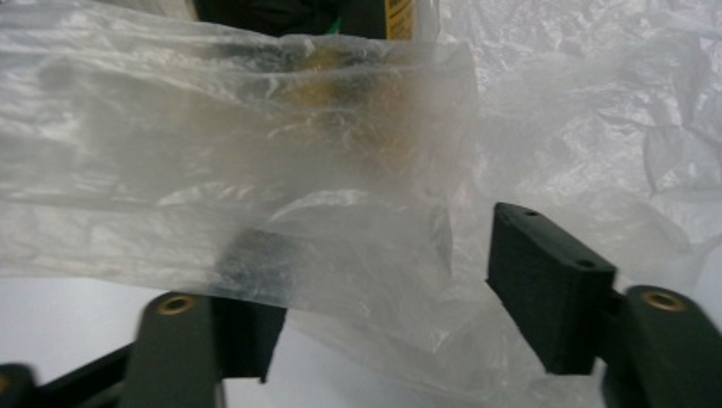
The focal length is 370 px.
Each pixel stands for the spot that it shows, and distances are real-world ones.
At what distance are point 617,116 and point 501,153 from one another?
0.076 metres

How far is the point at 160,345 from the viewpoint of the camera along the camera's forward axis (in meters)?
0.061

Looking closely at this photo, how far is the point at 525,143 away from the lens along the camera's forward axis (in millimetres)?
217

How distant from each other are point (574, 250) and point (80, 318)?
0.210m

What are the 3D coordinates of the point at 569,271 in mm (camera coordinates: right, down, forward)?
(43, 14, 76)

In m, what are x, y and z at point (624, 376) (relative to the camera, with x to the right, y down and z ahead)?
(0.052, 0.034, 0.072)

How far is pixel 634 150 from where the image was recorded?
211mm

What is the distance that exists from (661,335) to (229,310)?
3.16 inches

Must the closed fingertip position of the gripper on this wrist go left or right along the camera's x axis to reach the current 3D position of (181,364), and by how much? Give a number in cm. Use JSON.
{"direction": "left", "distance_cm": 3.7}

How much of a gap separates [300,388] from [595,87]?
9.36 inches

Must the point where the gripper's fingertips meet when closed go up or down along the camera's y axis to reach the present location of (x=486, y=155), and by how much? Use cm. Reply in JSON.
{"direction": "up", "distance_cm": 3.4}

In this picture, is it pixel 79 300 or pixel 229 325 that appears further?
pixel 79 300

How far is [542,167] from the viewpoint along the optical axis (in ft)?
0.694

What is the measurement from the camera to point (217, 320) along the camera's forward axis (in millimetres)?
71

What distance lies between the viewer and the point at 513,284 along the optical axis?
0.098m

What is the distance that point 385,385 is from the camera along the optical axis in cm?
12.2

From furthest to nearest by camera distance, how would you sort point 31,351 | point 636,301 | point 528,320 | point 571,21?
point 571,21 → point 31,351 → point 528,320 → point 636,301

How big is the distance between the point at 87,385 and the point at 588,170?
0.234 meters

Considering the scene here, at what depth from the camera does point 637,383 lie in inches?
2.68

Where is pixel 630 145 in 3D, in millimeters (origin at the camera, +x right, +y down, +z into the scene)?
(156, -34, 212)

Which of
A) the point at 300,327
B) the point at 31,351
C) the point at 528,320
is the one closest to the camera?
the point at 528,320

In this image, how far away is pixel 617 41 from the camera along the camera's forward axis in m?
0.238

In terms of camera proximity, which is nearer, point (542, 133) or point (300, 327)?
point (300, 327)

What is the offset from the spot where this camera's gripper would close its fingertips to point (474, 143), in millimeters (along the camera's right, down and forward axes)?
(58, -42, 104)

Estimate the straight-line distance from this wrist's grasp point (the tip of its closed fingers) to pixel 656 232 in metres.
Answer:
0.164

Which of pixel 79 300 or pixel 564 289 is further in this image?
pixel 79 300
